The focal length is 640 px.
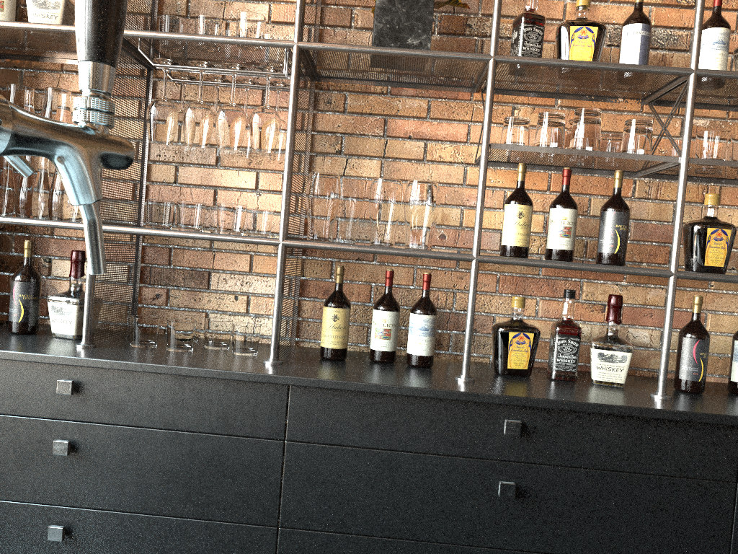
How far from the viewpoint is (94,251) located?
0.38 metres

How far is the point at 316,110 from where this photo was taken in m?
2.22

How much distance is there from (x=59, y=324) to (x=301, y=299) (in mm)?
775

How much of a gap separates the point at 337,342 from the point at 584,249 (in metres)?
0.92

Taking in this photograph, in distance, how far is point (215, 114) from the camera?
2.07 meters

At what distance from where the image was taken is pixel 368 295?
7.31 ft

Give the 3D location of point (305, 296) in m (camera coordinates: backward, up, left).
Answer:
(-2.24, -0.07, 0.22)

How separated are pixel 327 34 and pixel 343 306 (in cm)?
95

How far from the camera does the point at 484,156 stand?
71.8 inches

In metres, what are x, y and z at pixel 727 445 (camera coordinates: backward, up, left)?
(-1.71, -0.45, -0.96)

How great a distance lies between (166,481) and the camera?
1.78 m

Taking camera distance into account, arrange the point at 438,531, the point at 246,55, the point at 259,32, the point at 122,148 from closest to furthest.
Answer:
the point at 122,148
the point at 438,531
the point at 259,32
the point at 246,55

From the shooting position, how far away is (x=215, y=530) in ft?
5.83

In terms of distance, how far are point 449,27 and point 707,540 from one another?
68.6 inches

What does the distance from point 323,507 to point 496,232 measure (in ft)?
3.49

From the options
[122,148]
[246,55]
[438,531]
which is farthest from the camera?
[246,55]

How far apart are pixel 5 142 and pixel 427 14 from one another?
174 centimetres

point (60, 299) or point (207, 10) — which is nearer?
point (60, 299)

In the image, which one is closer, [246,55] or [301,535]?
[301,535]

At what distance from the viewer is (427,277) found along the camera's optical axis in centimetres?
201

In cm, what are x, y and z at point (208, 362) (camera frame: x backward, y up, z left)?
(-181, -24, 45)

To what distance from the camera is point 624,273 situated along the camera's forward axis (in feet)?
5.98

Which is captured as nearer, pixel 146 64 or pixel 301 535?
pixel 301 535
